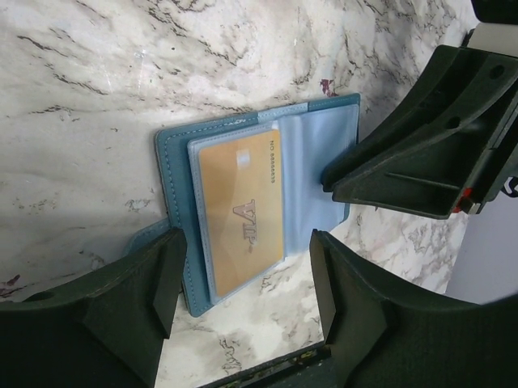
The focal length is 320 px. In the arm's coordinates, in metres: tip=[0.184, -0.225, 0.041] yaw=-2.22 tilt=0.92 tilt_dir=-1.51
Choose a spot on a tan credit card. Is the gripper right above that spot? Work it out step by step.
Tan credit card: pixel (241, 208)
Spot straight below the gripper: (219, 225)
Gap right in the image ≈ 0.014 m
Gap up in the image ≈ 0.005 m
Image right, in the arm's axes = (cos(yaw), sin(yaw)) = (cos(-2.22), sin(-2.22)) = (-0.605, -0.797)
Image up, in the arm's axes = (-sin(yaw), cos(yaw)) = (0.797, -0.605)
Move = gap right × image right + gap up × image up = 0.014 × (-0.605, -0.797) + 0.005 × (0.797, -0.605) = (-0.004, -0.014) m
Goal = tip + move = (0.184, -0.225) + (-0.004, -0.014) = (0.180, -0.239) m
Length of the move = √((-0.004)² + (-0.014)²) = 0.015 m
Lined up (within 0.02 m)? 0.015 < 0.02, so yes
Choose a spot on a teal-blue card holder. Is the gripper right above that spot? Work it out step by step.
Teal-blue card holder: pixel (176, 212)
Spot straight below the gripper: (219, 225)
Gap right in the image ≈ -0.021 m
Gap up in the image ≈ 0.011 m
Image right, in the arm's axes = (cos(yaw), sin(yaw)) = (cos(-2.22), sin(-2.22)) = (-0.605, -0.797)
Image up, in the arm's axes = (-sin(yaw), cos(yaw)) = (0.797, -0.605)
Move = gap right × image right + gap up × image up = -0.021 × (-0.605, -0.797) + 0.011 × (0.797, -0.605) = (0.021, 0.010) m
Goal = tip + move = (0.184, -0.225) + (0.021, 0.010) = (0.205, -0.215) m
Length of the move = √(0.021² + 0.010²) = 0.023 m
Lined up (within 0.02 m)? 0.023 ≥ 0.02, so no
